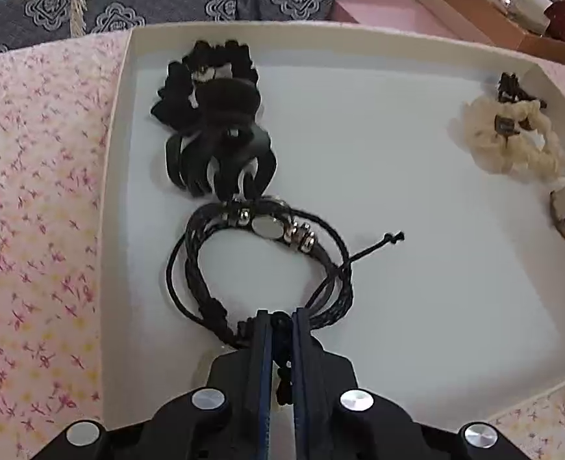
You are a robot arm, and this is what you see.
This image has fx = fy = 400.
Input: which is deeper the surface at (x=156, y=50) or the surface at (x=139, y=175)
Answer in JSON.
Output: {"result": "surface at (x=156, y=50)"}
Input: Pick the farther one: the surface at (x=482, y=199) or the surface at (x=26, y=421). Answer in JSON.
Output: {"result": "surface at (x=482, y=199)"}
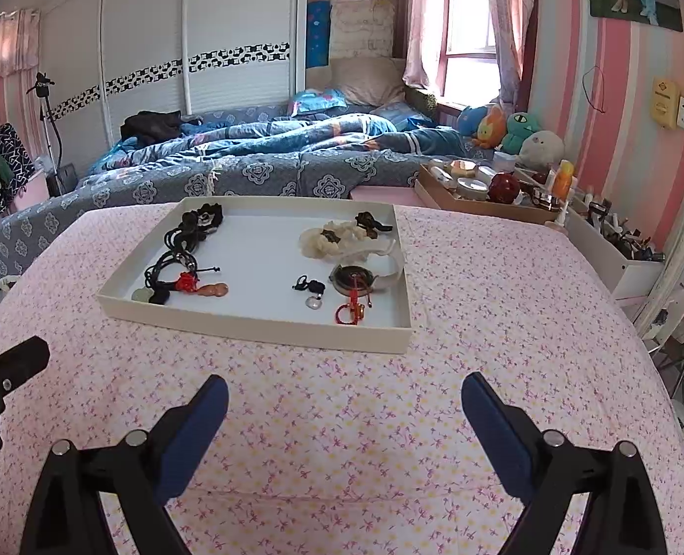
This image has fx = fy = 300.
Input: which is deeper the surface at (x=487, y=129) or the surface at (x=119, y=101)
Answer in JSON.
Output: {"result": "surface at (x=119, y=101)"}
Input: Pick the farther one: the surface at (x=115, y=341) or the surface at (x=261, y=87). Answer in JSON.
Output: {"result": "surface at (x=261, y=87)"}
